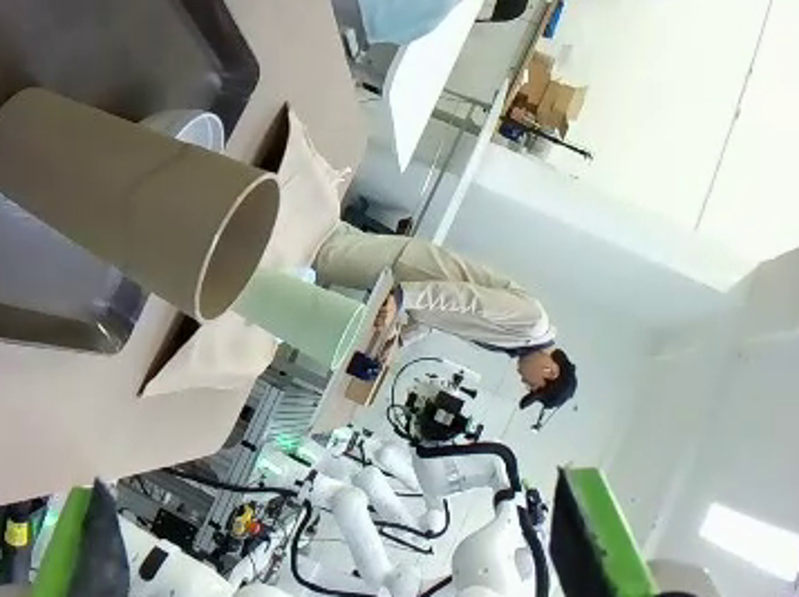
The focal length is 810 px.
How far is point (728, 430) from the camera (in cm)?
378.0
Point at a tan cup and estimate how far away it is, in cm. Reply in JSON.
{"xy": [180, 215], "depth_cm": 38.1}
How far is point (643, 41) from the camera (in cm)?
485.4
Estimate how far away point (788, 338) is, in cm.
344.6
